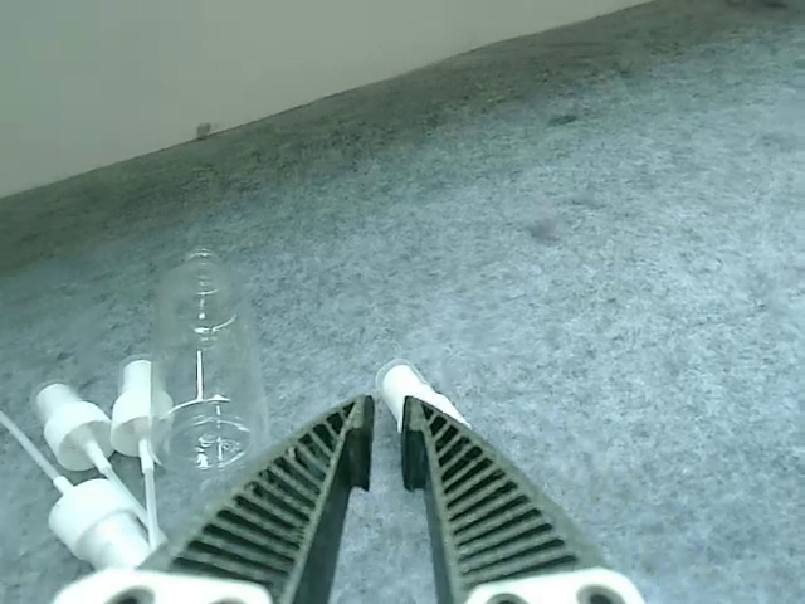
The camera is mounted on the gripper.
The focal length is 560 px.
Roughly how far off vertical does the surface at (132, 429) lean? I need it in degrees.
27 degrees
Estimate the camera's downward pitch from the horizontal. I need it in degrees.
45 degrees
